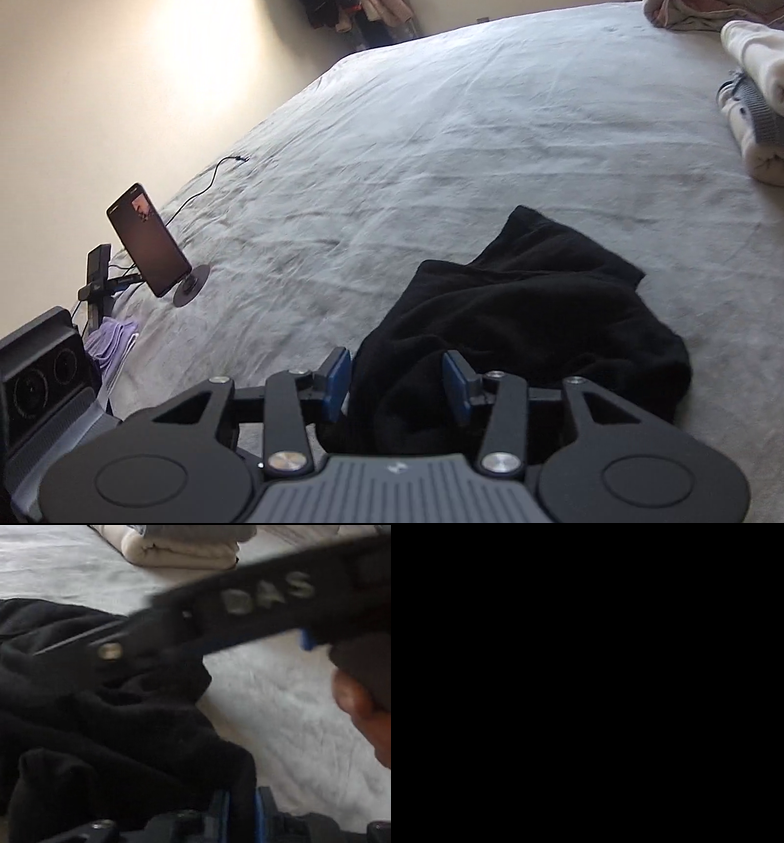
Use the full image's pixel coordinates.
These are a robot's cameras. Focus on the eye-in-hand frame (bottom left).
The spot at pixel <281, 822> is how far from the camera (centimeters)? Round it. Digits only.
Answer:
10
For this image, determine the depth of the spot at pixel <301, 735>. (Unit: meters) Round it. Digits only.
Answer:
0.31
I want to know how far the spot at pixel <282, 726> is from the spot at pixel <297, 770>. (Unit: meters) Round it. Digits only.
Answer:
0.05
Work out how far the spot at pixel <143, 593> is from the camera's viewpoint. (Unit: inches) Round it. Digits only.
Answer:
17
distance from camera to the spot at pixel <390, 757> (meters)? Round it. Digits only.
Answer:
0.15
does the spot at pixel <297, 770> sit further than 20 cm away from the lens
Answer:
Yep
